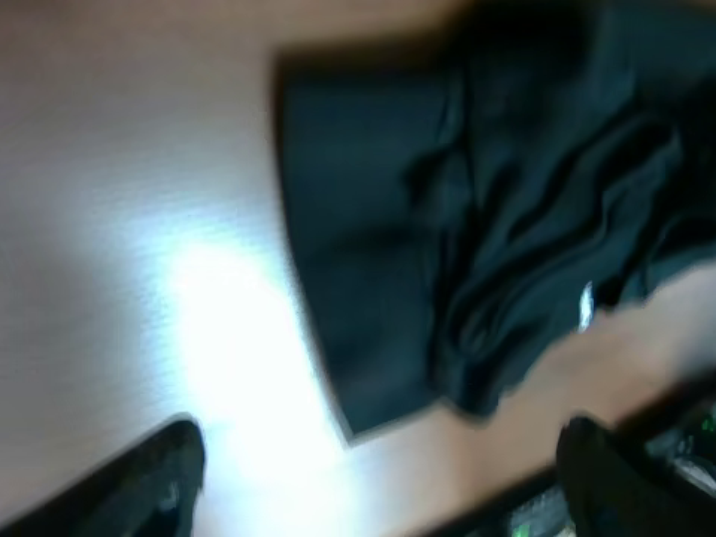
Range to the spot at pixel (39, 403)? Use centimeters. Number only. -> 20.2
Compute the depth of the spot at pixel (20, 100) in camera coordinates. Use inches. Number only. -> 6.1
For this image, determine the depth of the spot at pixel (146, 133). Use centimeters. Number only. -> 17.4
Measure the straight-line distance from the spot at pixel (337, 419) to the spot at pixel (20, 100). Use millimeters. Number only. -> 211
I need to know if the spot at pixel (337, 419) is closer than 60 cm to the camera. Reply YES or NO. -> YES
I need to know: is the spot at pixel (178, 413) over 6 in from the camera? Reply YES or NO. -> YES
